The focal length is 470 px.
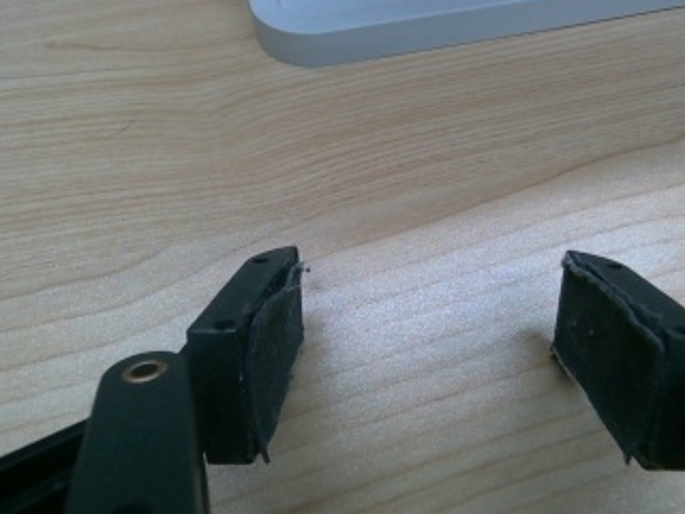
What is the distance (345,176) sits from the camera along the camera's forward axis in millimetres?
134

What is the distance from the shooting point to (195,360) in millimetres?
68

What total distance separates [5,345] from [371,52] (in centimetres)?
13.3

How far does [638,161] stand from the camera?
0.130 meters

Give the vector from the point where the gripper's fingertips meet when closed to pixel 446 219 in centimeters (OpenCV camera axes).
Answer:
(0.8, -1.8, 1.2)

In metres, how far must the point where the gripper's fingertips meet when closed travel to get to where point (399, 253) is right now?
0.013

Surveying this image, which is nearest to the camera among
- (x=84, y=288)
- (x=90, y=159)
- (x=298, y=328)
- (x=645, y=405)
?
(x=645, y=405)

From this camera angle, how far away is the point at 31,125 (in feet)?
0.495

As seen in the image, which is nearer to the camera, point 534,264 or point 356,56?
point 534,264

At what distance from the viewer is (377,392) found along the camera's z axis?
10.3 cm

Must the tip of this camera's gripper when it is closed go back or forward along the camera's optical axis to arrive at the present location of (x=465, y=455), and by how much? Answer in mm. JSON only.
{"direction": "back", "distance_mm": 17}

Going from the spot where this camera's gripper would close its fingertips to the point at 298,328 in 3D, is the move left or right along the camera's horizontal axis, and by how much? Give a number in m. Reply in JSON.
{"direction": "left", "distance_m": 0.029}

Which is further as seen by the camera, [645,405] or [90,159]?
[90,159]

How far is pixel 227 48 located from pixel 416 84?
0.067 m

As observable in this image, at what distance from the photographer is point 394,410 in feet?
0.330

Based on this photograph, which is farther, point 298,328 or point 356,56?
point 356,56

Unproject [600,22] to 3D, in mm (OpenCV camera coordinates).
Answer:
(95, -87, 163)

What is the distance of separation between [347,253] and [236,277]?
0.043 meters

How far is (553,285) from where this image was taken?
11.2cm

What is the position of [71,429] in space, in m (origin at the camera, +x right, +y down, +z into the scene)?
(-0.036, 0.023, 0.066)

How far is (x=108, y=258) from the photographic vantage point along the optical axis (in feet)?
0.411

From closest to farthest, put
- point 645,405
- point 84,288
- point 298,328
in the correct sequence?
point 645,405 < point 298,328 < point 84,288

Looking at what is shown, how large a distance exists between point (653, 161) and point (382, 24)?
9.5 centimetres

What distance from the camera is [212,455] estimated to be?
0.235 feet

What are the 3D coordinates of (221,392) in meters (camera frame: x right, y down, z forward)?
(-0.017, 0.020, 0.069)

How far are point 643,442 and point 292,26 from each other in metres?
0.148
